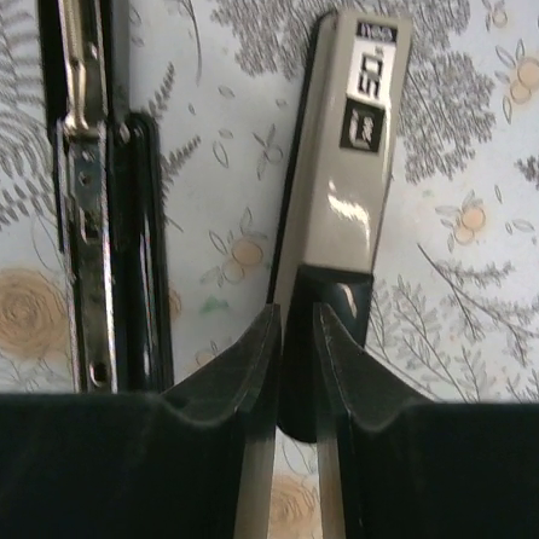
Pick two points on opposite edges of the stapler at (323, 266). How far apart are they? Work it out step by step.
Actual size ~ 13.8 cm
Endpoints: (297, 439), (363, 14)
Apparent size = sqrt((363 - 297)**2 + (439 - 14)**2) = 430 px
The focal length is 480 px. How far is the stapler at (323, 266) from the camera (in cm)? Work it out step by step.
Depth = focal length * actual size / apparent size = 480 * 13.8 / 430 = 15.4 cm
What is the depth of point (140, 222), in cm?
17.8
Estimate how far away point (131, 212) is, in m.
0.173
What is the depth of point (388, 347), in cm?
20.9
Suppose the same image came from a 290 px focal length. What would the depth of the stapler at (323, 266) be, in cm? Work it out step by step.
Depth = focal length * actual size / apparent size = 290 * 13.8 / 430 = 9.3 cm
